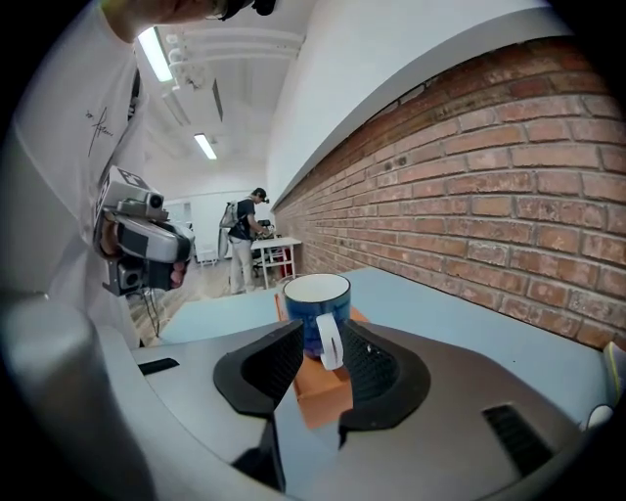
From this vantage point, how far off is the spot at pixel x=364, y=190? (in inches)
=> about 26.3 in
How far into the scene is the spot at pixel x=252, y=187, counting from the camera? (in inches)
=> about 159.0 in
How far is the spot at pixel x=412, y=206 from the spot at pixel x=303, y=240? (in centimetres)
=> about 137.2 cm
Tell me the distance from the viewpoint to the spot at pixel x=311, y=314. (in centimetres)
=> about 13.8 cm
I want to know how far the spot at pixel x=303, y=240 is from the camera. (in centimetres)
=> about 172.8 cm
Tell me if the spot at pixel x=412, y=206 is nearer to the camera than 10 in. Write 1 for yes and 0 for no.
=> 0
